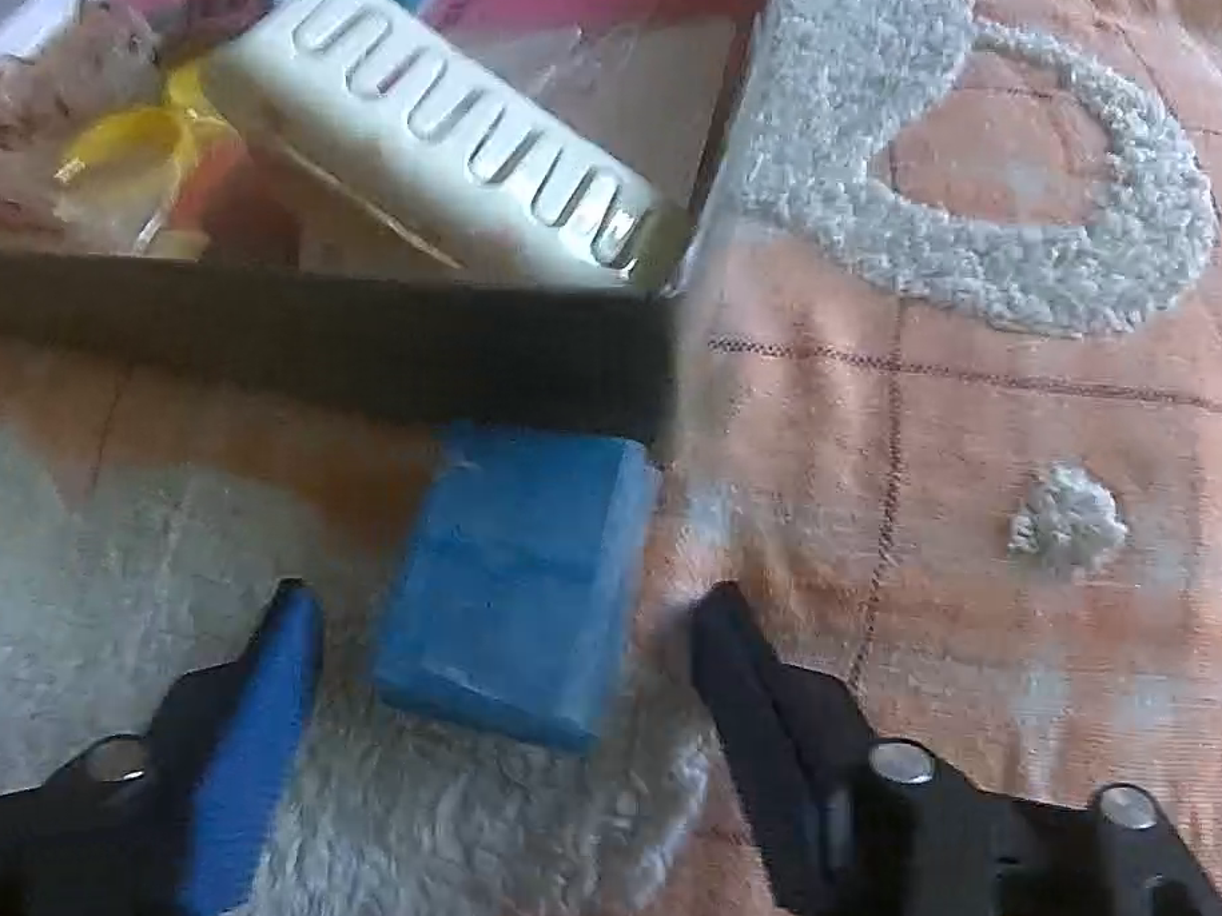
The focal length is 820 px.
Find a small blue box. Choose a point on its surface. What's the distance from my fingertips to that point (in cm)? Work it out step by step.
Where the fingertips would meet: at (516, 622), depth ~ 12.9 cm
Small blue box: at (504, 620), depth ~ 10.1 cm
Forward = object depth - fingertip depth = 10.1 - 12.9 = -2.8 cm
Right of the fingertips ~ -0.2 cm
Down from the fingertips ~ -0.8 cm
Distance = sqrt(forward**2 + right**2 + down**2) = sqrt((-2.8)**2 + (-0.2)**2 + (-0.8)**2) = 2.9 cm
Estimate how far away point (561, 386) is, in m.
0.113
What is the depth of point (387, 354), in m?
0.121
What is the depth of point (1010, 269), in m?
0.129
